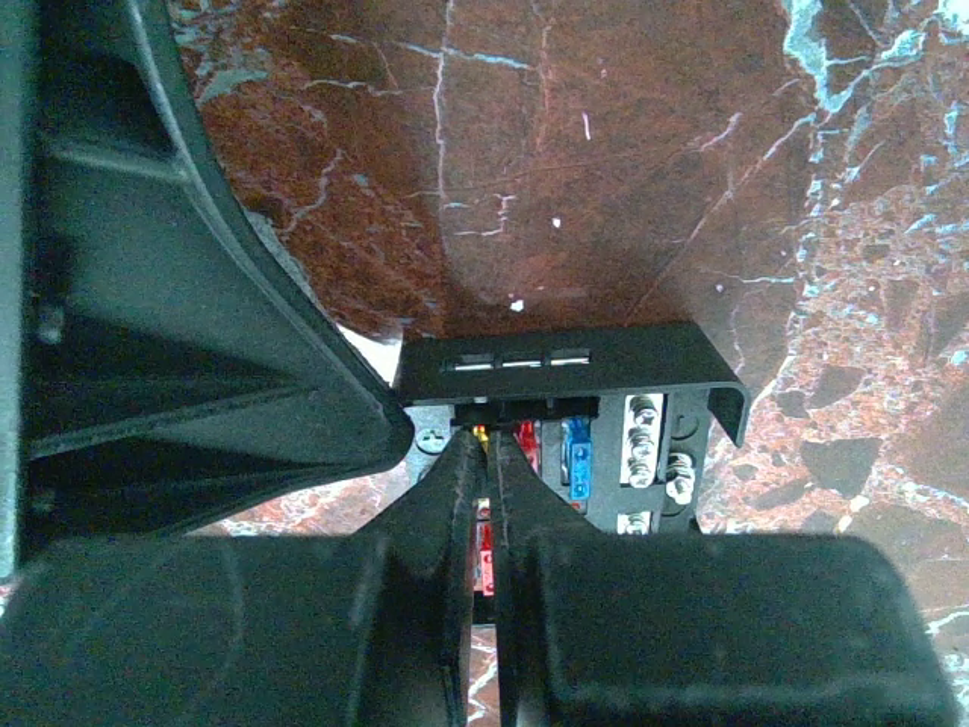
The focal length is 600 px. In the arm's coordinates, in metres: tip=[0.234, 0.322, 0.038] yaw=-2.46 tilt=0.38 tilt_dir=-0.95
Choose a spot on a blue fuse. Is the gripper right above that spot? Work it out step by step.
Blue fuse: pixel (577, 439)
Spot straight below the gripper: (467, 382)
Gap right in the picture ≈ 0.028 m
Gap up in the picture ≈ 0.000 m
Picture right, in the arm's axes = (cos(yaw), sin(yaw)) = (cos(-2.46), sin(-2.46)) = (-0.777, -0.630)
Picture up, in the arm's axes = (-sin(yaw), cos(yaw)) = (0.630, -0.777)
Move = gap right × picture right + gap up × picture up = 0.028 × (-0.777, -0.630) + 0.000 × (0.630, -0.777) = (-0.022, -0.018) m
Goal = tip + move = (0.234, 0.322) + (-0.022, -0.018) = (0.212, 0.304) m
Length of the move = √((-0.022)² + (-0.018)²) = 0.028 m
Lined up (within 0.02 m)? 0.028 ≥ 0.02, so no
